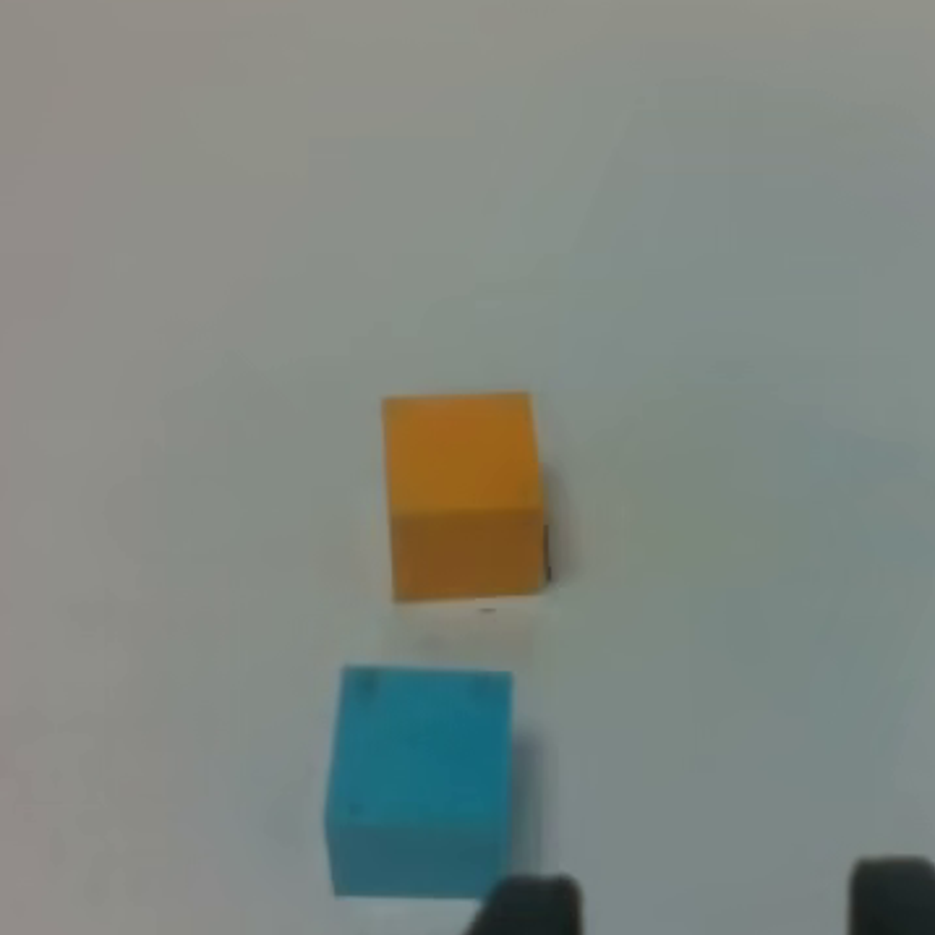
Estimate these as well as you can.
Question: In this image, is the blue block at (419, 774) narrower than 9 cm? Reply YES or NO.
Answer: YES.

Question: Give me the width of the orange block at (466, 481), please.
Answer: 3.9 cm.

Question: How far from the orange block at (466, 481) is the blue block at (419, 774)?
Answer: 8.5 cm.

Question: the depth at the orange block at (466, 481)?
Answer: 40.7 cm.

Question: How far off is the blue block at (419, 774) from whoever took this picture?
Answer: 35.8 cm.

